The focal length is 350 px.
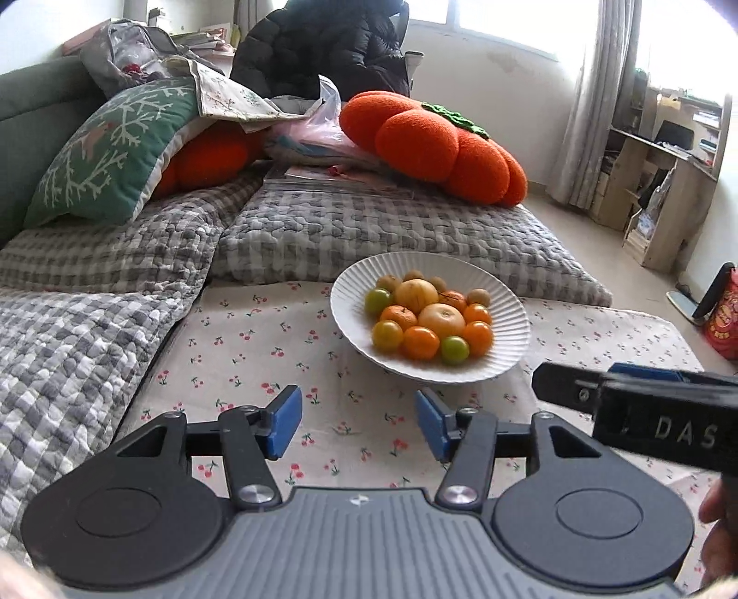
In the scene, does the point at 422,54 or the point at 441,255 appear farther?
the point at 422,54

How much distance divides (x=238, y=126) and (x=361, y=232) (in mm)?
336

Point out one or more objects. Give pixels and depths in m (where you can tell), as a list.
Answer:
- red bag (722, 317)
- white plate (507, 300): 0.371 m

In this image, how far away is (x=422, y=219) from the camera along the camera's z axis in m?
0.463

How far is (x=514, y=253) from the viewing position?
44.1cm

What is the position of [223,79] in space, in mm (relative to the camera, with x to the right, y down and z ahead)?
(-243, -424, 480)

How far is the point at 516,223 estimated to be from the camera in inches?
19.38

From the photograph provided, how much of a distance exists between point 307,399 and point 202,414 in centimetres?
9.7

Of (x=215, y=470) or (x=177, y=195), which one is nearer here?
(x=215, y=470)

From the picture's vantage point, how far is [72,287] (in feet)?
1.184

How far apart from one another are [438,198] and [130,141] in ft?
1.603

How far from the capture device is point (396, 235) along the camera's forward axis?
1.421 ft

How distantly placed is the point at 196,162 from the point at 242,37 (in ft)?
6.145

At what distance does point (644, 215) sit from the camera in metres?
1.422

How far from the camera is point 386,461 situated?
0.842ft

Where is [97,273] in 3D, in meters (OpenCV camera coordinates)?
(-0.353, -0.055, 0.363)

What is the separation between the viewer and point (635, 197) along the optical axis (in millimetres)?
1623

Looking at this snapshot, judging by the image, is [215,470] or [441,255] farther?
[441,255]
